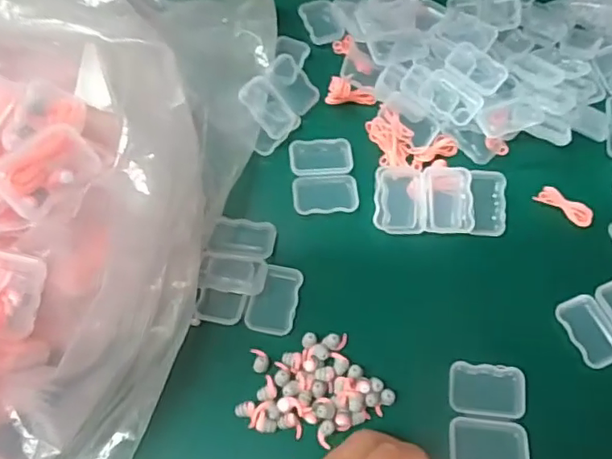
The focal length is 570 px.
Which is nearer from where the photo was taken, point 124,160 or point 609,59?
point 124,160

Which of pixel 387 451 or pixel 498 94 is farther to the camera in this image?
pixel 498 94

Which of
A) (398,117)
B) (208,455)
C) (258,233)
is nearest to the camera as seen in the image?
(208,455)

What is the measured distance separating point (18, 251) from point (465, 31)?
0.46 m

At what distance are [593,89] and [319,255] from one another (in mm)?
330

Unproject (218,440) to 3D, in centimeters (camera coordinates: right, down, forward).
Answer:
(-6.1, 14.8, 40.3)

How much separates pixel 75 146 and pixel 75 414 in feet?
0.51

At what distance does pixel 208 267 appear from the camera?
1.506 feet

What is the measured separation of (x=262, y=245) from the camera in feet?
1.56

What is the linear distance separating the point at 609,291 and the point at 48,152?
17.02 inches

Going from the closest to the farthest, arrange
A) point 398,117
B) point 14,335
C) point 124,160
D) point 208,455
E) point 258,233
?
point 124,160 → point 14,335 → point 208,455 → point 258,233 → point 398,117

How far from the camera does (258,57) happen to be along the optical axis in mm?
545

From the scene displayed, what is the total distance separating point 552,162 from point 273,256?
27.6cm

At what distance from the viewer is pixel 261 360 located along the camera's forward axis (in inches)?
16.90

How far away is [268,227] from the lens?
1.593 ft

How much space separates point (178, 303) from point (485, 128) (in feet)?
1.02

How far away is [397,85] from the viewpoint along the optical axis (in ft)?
1.75

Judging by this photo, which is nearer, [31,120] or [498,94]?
[31,120]

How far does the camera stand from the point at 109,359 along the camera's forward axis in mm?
343

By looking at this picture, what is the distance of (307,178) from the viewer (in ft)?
1.67

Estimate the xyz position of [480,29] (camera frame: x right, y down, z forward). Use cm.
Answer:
(17.9, -20.5, 57.4)

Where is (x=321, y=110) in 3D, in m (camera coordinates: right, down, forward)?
(0.015, -0.116, 0.554)

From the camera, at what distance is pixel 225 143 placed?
50.5 cm
